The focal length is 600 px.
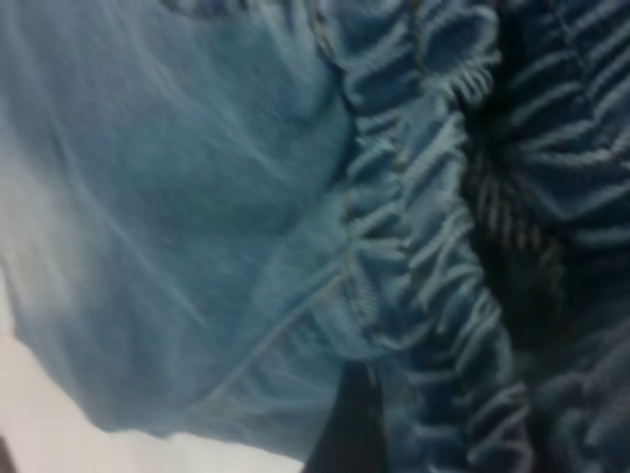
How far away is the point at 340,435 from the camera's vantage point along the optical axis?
0.096 metres

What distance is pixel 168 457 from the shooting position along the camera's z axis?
0.369 meters

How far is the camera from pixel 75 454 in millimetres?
539

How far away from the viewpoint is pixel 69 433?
1.737 ft

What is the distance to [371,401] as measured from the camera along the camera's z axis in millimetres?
105

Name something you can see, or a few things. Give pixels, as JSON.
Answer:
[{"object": "gathered waistband", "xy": [433, 246]}]
